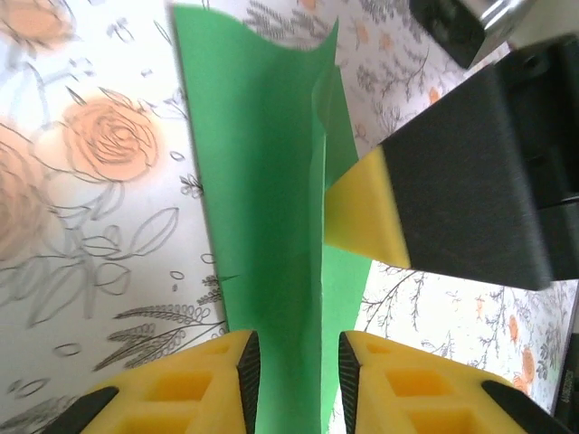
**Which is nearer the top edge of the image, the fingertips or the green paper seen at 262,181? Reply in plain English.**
The green paper seen at 262,181 is nearer the top of the image than the fingertips.

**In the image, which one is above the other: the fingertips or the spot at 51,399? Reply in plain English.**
In the image, the fingertips are above the spot at 51,399.

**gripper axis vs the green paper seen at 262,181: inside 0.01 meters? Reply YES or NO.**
NO.

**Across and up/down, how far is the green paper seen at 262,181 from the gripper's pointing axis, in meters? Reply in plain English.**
It's 0.01 meters to the left and 0.02 meters up.

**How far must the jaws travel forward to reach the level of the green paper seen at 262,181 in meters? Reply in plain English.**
Roughly 0.07 meters ahead of the tips.

